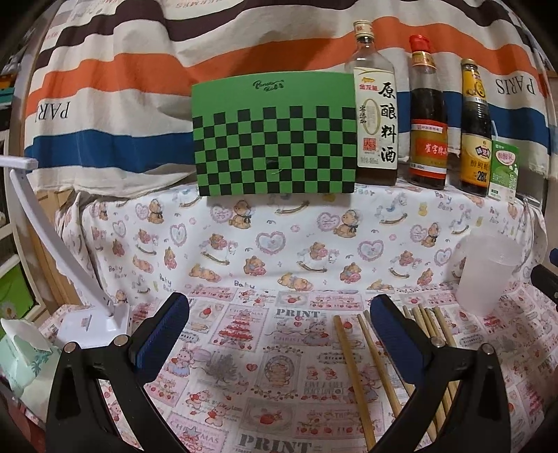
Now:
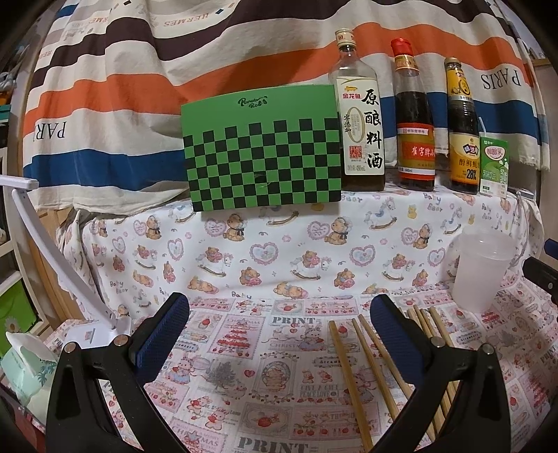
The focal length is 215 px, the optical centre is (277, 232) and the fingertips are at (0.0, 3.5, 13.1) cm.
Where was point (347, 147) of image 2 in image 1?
[362, 138]
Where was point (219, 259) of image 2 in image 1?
[223, 247]
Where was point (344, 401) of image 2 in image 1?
[349, 399]
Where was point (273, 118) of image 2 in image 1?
[289, 103]
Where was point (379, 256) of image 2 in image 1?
[387, 251]
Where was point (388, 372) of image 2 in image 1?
[393, 371]
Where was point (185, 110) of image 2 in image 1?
[196, 91]
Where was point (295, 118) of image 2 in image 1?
[312, 105]
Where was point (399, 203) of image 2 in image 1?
[410, 199]
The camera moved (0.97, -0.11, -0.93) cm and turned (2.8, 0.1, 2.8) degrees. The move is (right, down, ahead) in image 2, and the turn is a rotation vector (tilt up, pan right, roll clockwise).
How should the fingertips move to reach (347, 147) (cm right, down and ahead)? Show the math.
Same point in image 1: (362, 138)
Lens distortion: too large to triangulate
Estimated depth ~ 25.7 cm
Right of the camera ~ 9.3 cm
Down from the camera ~ -11.3 cm
From the fingertips = (right, down, depth) - fingertips = (9.3, -11.3, 25.7) - (0.0, 3.5, 13.1) = (9.3, -14.8, 12.6) cm
Would the fingertips close on that exact spot? no
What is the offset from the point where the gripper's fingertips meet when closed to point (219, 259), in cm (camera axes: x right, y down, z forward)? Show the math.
Same point in image 1: (223, 247)
Lens distortion: small
Without the rotation = (223, 247) rotated by (-2.8, -0.1, -2.8) degrees = (223, 260)
Parallax in x = 223 - 219 = 4 px, too small to triangulate
Estimated depth ~ 28.9 cm
Right of the camera ~ -8.1 cm
Down from the camera ~ 3.8 cm
From the fingertips = (right, down, depth) - fingertips = (-8.1, 3.8, 28.9) - (0.0, 3.5, 13.1) = (-8.1, 0.3, 15.8) cm
Would the fingertips close on that exact spot? no
